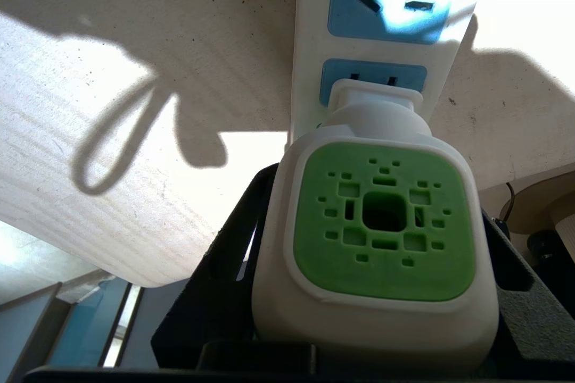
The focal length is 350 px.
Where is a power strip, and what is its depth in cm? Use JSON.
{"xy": [382, 41], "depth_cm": 12.7}
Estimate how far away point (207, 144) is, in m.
0.205
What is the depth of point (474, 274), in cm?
7.2
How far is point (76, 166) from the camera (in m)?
0.217
